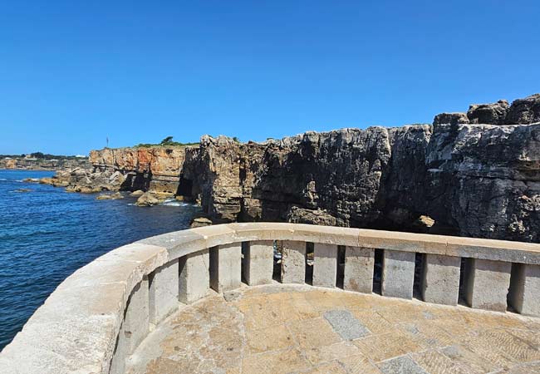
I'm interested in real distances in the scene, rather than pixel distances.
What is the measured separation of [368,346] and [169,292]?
7.40 feet

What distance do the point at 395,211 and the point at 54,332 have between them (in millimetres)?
20807

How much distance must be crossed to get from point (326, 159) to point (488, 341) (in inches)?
826

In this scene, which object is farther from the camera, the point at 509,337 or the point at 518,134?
the point at 518,134

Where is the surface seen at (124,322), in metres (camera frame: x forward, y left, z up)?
(2.40, 1.27, -1.19)

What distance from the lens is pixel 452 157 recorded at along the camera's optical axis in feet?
45.9

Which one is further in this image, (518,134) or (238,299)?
(518,134)

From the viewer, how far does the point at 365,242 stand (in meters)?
3.79

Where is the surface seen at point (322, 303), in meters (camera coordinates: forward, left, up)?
(3.64, -0.70, -1.55)

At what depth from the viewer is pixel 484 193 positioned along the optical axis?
12586mm

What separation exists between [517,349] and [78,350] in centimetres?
394

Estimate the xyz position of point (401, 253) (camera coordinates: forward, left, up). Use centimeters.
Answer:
(377, -181, -91)

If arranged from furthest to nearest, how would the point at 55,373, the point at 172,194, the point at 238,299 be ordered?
the point at 172,194 > the point at 238,299 > the point at 55,373

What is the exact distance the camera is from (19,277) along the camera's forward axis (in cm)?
1559

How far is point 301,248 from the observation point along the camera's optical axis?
4.07 m

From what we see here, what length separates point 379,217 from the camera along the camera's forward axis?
2086cm

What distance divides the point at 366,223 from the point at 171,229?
19.6 metres

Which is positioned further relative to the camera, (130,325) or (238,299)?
(238,299)

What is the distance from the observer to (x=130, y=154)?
61125 mm

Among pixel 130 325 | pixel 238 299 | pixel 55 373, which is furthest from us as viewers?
pixel 238 299

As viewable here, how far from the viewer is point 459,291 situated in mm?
3844

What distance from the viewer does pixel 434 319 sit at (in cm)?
337

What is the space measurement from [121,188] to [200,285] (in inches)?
2662
